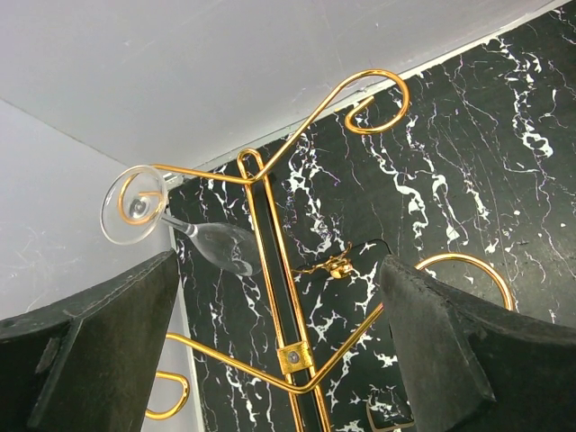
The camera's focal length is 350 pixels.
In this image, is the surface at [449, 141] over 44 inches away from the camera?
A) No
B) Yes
A

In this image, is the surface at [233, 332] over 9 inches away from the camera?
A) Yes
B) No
A

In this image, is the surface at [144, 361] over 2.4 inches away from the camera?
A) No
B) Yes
B

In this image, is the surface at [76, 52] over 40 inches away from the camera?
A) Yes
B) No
B

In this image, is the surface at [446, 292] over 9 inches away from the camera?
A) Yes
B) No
B

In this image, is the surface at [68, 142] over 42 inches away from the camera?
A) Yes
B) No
B

